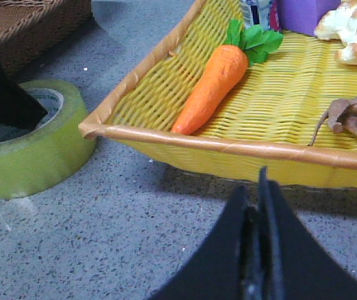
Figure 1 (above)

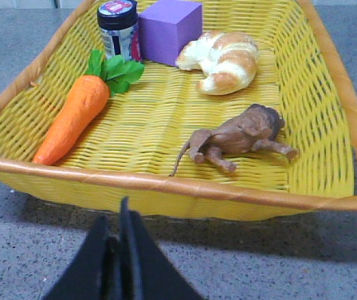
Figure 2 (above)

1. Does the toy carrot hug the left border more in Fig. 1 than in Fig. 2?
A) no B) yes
A
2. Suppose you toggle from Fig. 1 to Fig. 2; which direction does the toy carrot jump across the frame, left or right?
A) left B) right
A
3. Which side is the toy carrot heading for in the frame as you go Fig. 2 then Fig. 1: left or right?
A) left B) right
B
